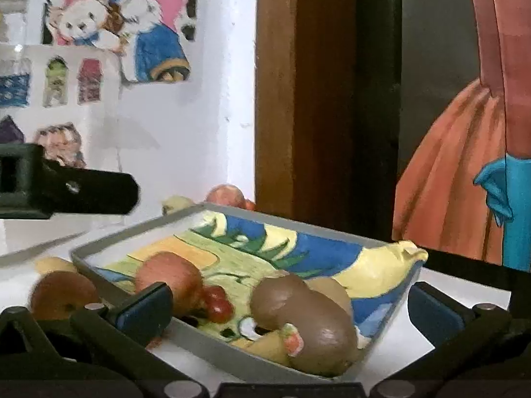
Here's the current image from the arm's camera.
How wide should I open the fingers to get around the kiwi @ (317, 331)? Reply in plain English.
Width-wise, the kiwi @ (317, 331) comes in at 1.8 inches.

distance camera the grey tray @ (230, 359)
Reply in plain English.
Along the camera's viewing axis, the grey tray @ (230, 359) is 9.8 inches out.

